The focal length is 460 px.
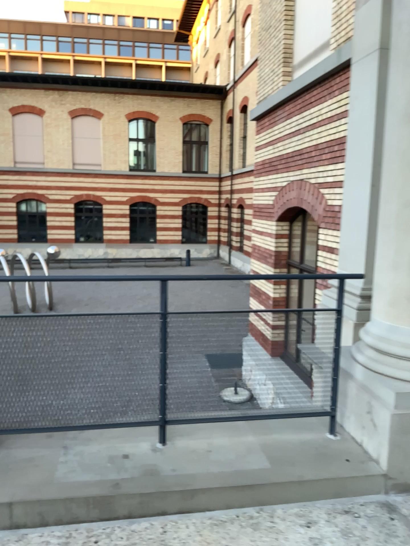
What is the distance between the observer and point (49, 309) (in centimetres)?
250

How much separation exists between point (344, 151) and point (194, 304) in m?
2.91

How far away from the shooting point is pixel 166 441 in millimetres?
2732

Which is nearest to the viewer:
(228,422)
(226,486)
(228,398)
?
(226,486)

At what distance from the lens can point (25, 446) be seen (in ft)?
8.67

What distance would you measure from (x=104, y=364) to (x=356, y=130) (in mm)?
3371

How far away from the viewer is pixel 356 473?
2.48 m

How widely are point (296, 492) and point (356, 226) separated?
2.82 metres

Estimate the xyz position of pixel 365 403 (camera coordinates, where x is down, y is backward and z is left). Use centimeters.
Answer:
(83, -279, -98)

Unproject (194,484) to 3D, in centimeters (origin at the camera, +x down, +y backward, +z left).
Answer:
(112, -237, 5)

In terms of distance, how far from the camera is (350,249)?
4.60 meters

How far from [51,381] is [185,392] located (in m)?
0.77

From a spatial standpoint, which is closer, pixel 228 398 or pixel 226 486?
pixel 226 486

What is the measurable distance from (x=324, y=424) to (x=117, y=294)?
156 centimetres

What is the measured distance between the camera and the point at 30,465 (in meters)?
2.45

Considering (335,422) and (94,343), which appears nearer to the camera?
(94,343)

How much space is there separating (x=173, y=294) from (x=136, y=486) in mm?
1015

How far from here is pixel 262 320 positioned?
2.72 m

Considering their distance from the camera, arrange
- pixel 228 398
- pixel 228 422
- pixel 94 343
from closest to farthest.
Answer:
pixel 94 343, pixel 228 398, pixel 228 422

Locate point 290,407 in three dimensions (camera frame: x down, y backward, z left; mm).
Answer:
(869, -2842, -534)

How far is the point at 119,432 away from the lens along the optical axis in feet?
9.22

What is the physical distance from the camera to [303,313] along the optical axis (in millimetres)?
2764

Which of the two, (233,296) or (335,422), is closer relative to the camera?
(233,296)
